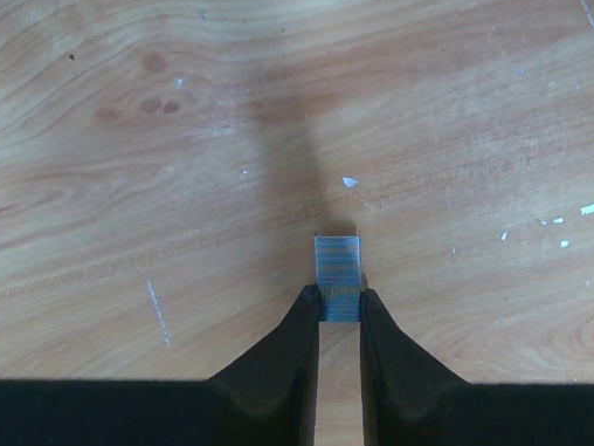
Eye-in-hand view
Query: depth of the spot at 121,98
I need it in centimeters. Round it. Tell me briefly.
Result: Looking through the camera, the spot at 121,98 is about 14 centimetres away.
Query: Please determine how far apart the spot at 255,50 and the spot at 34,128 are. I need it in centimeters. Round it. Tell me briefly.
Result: As the crow flies, the spot at 255,50 to the spot at 34,128 is 6 centimetres.
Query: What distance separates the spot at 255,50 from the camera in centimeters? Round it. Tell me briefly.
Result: The depth of the spot at 255,50 is 13 centimetres.
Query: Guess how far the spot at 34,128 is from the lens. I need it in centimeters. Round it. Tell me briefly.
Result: The spot at 34,128 appears at a camera distance of 14 centimetres.
